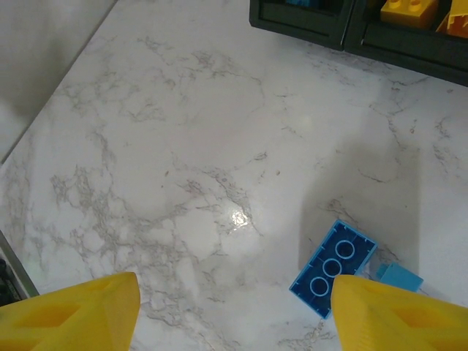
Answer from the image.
How far are the gripper fingertips from the blue brick at (345,250)?

approx 13.9 cm

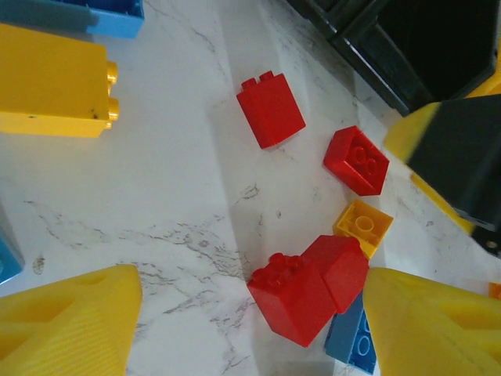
How far are the gripper fingertips from the blue lego at (348,342)?

approx 15.0 cm

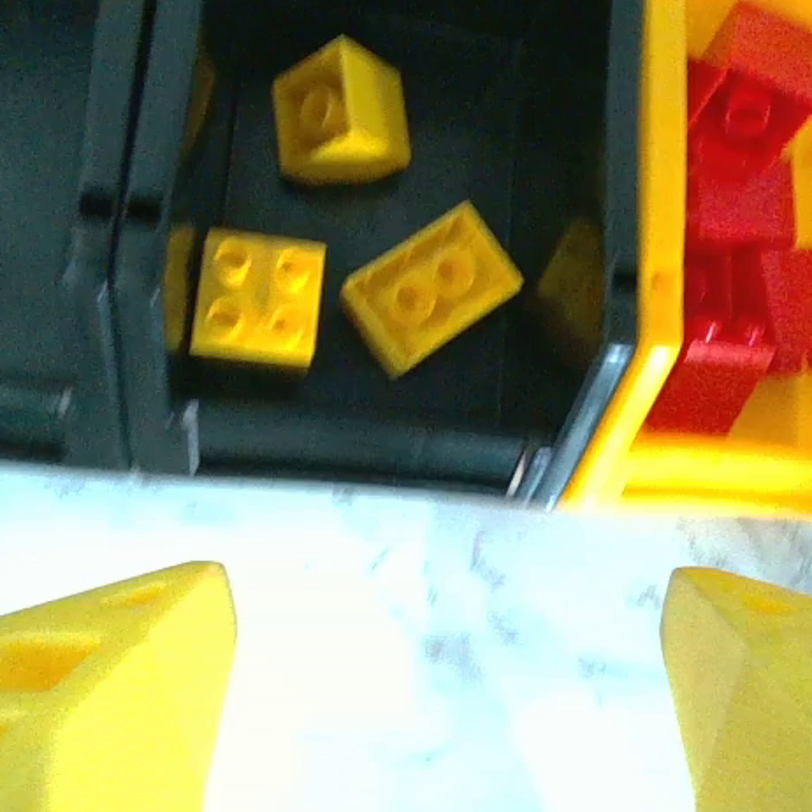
How far are the gripper fingertips from the yellow brick at (259,283)?

approx 11.7 cm

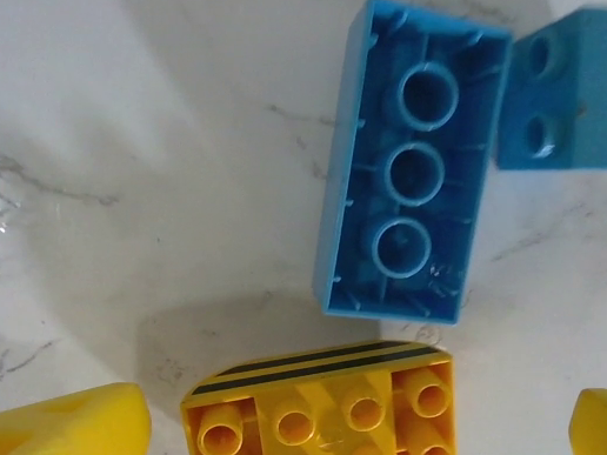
How far are the gripper fingertips from the yellow lego at (300,428)?

approx 1.6 cm

